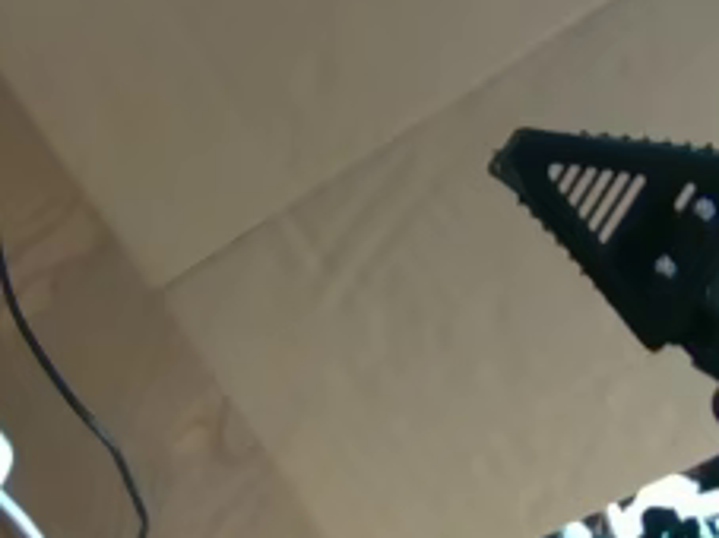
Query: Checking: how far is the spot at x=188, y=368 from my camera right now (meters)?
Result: About 0.978 meters.
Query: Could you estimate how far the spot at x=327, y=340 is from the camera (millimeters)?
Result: About 989 millimeters.
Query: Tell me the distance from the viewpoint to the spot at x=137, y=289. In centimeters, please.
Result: About 96.9 centimeters.
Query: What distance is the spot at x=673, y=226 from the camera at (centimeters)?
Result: About 33.0 centimeters.
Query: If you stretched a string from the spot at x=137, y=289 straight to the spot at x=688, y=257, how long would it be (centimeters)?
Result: About 71.4 centimeters.
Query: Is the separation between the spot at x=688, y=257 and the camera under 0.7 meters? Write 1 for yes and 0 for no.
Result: 1
